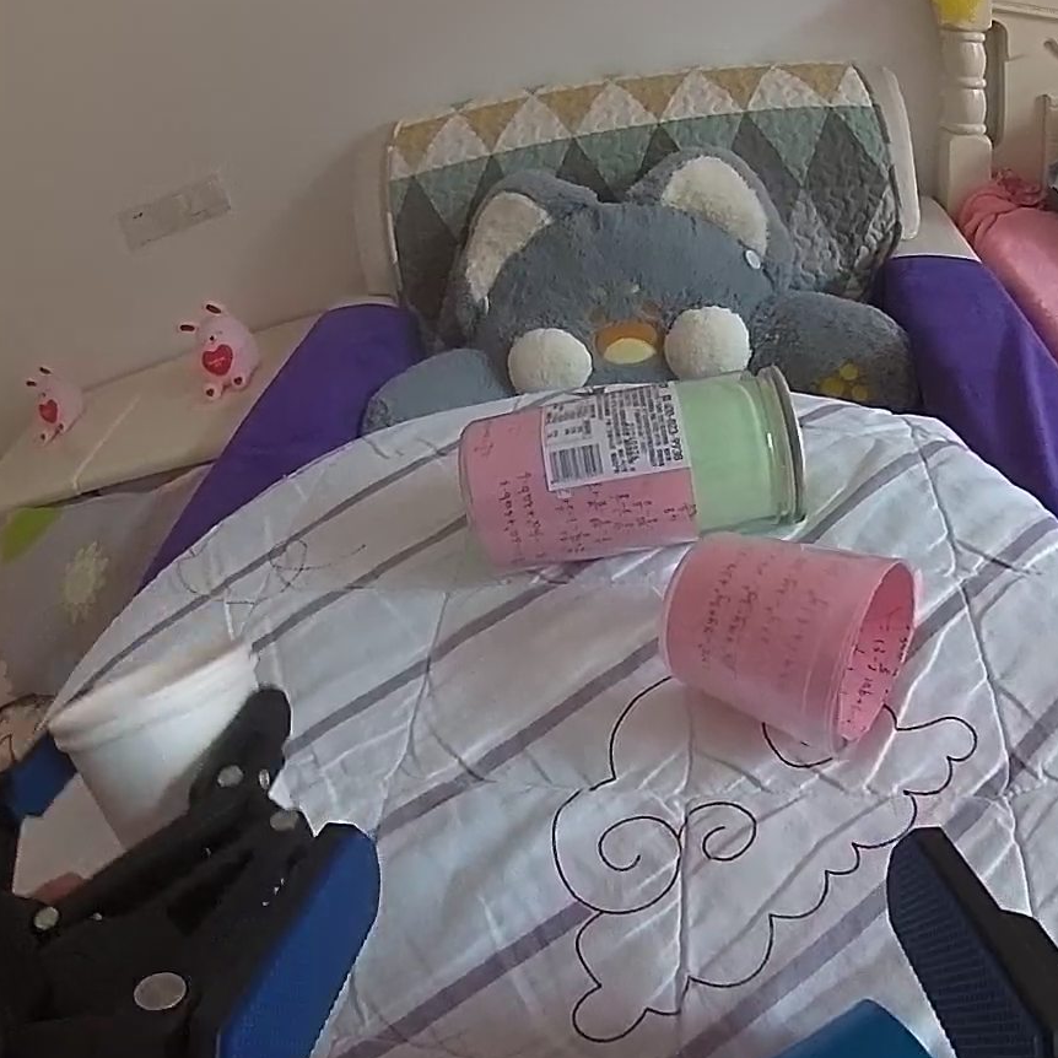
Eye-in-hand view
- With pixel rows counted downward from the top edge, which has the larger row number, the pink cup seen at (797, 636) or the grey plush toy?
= the pink cup
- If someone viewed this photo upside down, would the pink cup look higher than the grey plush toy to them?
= yes
